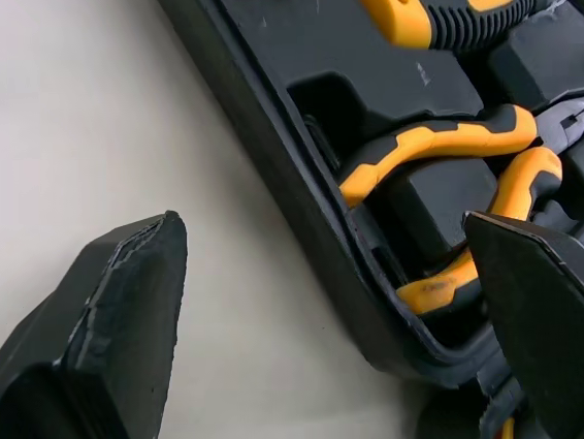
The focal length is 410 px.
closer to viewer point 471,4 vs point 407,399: point 407,399
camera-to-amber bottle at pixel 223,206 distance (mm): amber bottle not found
